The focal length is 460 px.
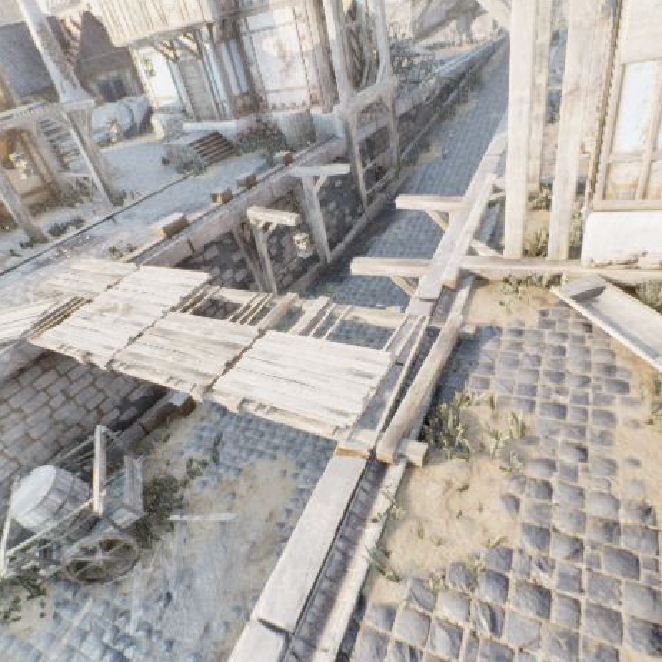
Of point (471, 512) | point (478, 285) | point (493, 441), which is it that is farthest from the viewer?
point (478, 285)

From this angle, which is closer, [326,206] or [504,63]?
[326,206]

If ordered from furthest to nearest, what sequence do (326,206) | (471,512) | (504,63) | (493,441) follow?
(504,63), (326,206), (493,441), (471,512)

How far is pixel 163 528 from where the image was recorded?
849cm

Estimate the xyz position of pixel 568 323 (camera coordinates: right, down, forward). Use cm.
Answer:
(303, -9, 594)

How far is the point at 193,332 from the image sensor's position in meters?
7.03

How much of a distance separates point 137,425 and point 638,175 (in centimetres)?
1024

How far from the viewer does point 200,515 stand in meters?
8.51

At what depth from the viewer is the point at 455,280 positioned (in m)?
6.87

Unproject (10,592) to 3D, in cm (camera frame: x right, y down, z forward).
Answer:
(-578, 472, 802)

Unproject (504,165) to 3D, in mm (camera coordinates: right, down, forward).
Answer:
(3918, -3759, 10568)

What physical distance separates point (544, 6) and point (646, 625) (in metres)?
8.09

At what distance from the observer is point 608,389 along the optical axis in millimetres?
4985

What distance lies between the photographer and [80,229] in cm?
1311

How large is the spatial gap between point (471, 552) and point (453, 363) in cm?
240

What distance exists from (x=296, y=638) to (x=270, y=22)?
649 inches

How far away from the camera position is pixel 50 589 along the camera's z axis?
26.0 ft

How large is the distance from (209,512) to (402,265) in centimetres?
580

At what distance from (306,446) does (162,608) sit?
12.2ft

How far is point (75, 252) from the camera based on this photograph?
1184cm

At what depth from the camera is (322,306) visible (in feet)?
23.0

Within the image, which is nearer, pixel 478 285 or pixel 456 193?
pixel 478 285

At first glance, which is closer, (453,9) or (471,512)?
(471,512)
